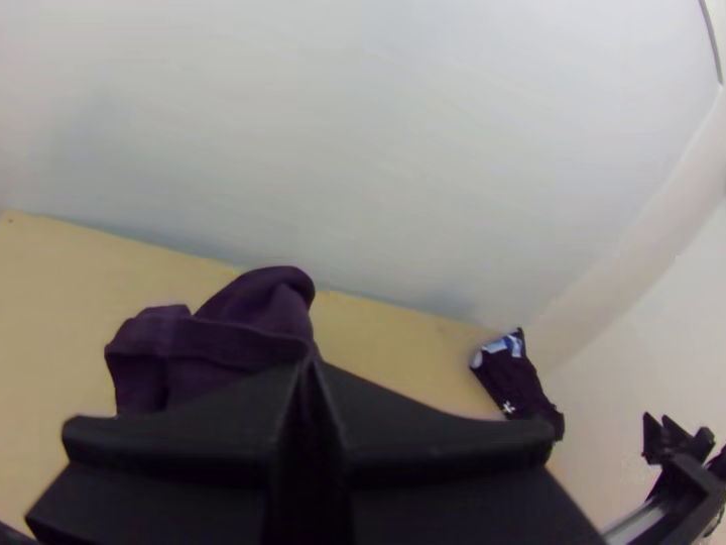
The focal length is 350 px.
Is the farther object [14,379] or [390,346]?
[390,346]

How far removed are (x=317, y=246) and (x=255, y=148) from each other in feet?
0.74

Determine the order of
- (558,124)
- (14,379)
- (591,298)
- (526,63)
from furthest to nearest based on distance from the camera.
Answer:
(591,298) → (558,124) → (526,63) → (14,379)

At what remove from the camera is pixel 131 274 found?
1.400 feet

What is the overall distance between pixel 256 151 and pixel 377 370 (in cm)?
40.4

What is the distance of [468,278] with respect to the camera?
0.84m

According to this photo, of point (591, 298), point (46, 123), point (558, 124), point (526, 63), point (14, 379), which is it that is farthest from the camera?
point (591, 298)

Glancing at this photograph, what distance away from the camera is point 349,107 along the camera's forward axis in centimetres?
44.5

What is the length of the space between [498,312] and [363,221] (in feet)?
2.08

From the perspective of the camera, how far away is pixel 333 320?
0.61 m

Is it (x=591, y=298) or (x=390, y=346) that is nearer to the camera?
(x=390, y=346)

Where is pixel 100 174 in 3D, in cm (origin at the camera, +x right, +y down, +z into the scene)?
(-37.4, -14.9, 38.5)

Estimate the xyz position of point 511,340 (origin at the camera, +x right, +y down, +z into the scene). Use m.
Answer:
(0.355, 0.155, 0.758)

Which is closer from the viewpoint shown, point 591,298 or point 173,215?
point 173,215

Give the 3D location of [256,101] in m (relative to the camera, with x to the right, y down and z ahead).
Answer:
(-0.131, -0.225, 0.401)

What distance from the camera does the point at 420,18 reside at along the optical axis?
1.204ft

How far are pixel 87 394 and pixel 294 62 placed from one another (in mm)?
477

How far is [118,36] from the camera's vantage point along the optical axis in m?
0.26

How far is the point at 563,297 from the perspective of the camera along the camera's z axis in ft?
3.67

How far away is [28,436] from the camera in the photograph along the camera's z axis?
0.678 ft

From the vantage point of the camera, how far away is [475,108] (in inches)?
19.37

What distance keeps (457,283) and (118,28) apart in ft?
2.73

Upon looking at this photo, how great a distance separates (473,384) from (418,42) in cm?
65.9
